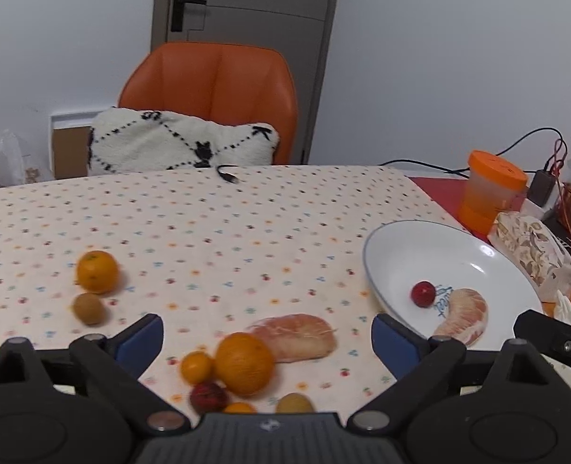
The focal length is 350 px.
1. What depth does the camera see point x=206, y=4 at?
1.253 meters.
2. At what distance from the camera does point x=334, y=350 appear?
0.255 meters.
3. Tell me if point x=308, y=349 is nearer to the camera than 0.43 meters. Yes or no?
Yes.
